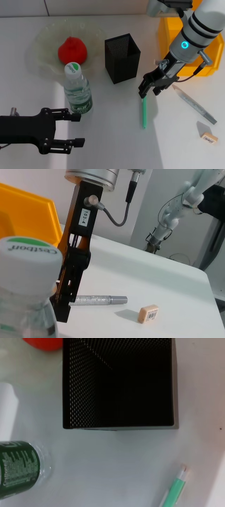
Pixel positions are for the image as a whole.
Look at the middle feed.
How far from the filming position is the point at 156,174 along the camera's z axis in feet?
7.516

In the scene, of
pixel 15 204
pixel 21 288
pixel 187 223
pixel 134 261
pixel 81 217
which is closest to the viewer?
pixel 21 288

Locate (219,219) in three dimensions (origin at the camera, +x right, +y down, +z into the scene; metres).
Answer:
(0.639, -0.202, 1.975)

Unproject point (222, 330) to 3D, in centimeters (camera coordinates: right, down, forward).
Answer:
(17.8, 12.5, 53.6)

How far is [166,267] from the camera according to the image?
750mm

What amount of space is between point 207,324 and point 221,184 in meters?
1.583

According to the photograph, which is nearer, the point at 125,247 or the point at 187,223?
the point at 125,247

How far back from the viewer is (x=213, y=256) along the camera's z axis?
2058 millimetres

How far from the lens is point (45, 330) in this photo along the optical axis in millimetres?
164

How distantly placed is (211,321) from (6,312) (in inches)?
18.36

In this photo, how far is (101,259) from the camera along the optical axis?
0.679 m

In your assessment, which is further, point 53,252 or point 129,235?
point 129,235

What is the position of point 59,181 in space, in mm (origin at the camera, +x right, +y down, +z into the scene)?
(-139, -189, 852)

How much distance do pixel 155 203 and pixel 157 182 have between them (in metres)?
0.143

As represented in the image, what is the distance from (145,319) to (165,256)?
183.0cm

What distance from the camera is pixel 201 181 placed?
6.011ft

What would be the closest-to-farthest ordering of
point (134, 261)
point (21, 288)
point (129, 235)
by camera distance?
1. point (21, 288)
2. point (134, 261)
3. point (129, 235)

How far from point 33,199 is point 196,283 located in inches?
15.32

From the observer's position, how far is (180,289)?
652 mm

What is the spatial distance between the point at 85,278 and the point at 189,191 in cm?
142.7

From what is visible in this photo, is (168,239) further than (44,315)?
Yes

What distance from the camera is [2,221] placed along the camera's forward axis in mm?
399

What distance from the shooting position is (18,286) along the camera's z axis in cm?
14.5
